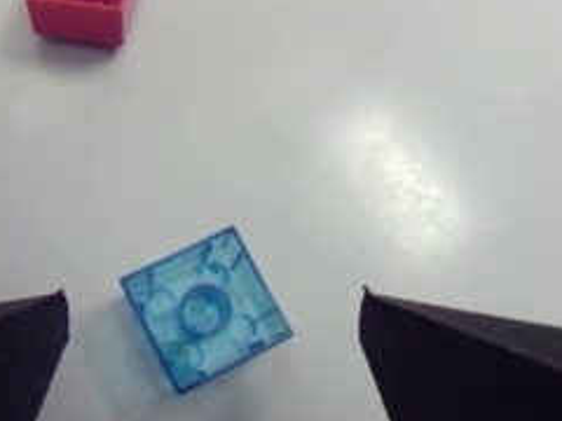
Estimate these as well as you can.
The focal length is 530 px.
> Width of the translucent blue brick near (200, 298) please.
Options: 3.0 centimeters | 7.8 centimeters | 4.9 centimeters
3.0 centimeters
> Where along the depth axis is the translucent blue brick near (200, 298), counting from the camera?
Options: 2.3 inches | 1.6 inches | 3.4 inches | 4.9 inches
4.9 inches
